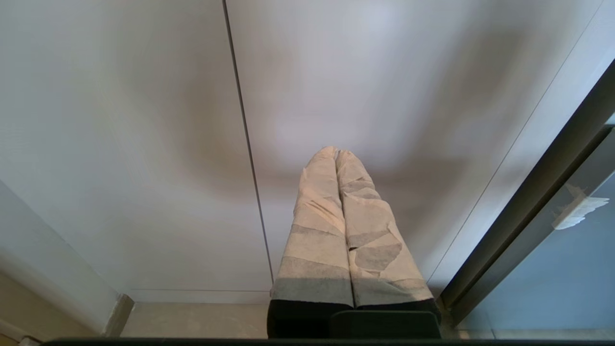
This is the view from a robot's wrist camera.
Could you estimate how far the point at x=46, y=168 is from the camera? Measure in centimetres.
approx. 56.2 cm

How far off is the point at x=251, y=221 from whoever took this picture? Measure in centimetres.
approx. 70.4 cm

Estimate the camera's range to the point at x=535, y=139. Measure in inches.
approx. 21.2 in

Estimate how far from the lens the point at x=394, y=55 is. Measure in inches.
approx. 16.6 in

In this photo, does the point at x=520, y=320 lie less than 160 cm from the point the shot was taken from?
yes

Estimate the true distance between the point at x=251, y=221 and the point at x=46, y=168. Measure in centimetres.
approx. 39.7 cm

